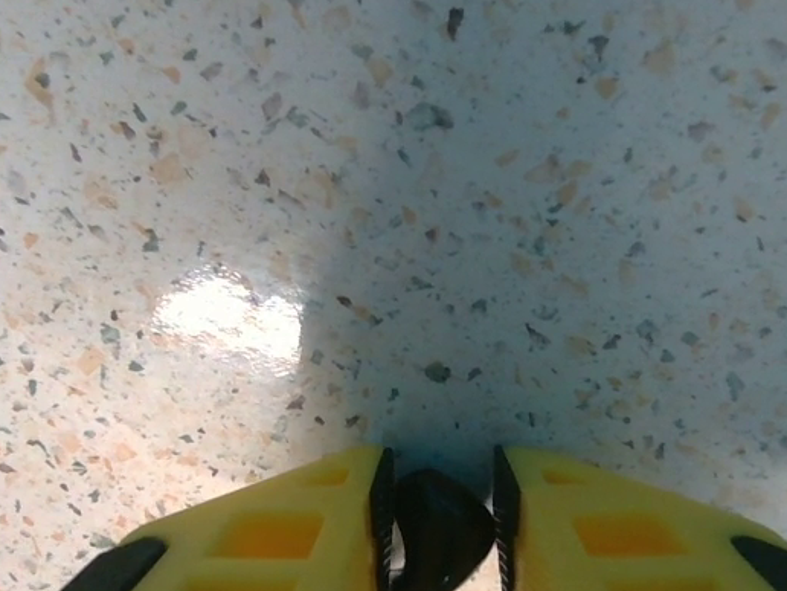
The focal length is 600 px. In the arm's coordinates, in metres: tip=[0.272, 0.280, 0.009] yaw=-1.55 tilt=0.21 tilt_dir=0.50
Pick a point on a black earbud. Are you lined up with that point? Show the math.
Black earbud: at (435, 527)
Spot straight below the gripper: (442, 475)
Error right in the image ≈ 0.000 m
Error up in the image ≈ -0.002 m
Image right, in the arm's axes = (cos(yaw), sin(yaw)) = (cos(-1.55), sin(-1.55)) = (0.021, -1.000)
Image up, in the arm's axes = (-sin(yaw), cos(yaw)) = (1.000, 0.021)
Move = error right × image right + error up × image up = 0.000 × (0.021, -1.000) + (-0.002) × (1.000, 0.021) = (-0.002, 0.000) m
New position = tip + move = (0.272, 0.280) + (-0.002, 0.000) = (0.270, 0.280) m
Distance to move = √((-0.002)² + 0.000²) = 0.002 m
Lined up (within 0.02 m)? 0.002 < 0.02, so yes
